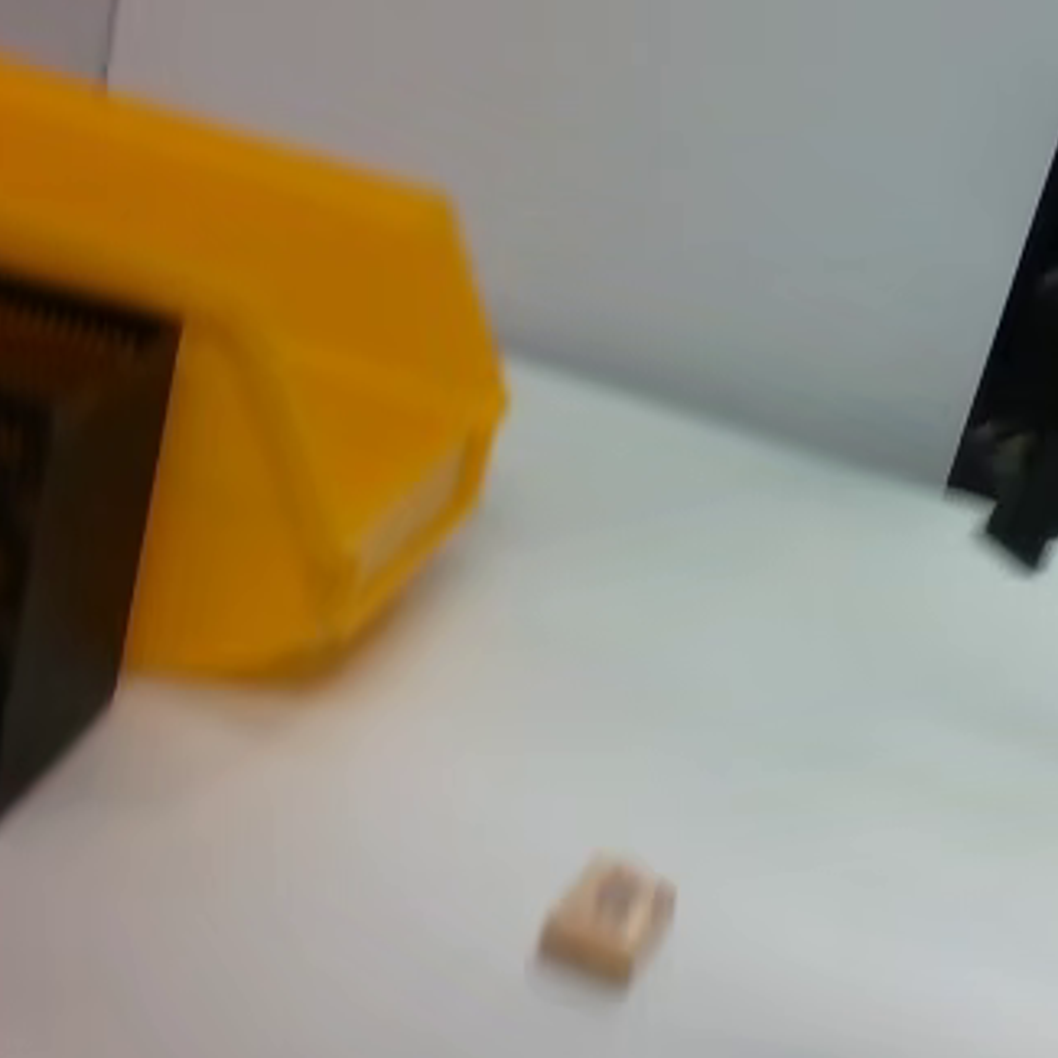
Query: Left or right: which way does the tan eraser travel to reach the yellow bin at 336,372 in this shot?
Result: Left.
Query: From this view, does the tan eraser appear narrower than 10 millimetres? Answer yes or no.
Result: No.
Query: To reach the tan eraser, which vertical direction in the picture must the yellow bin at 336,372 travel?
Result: Down.
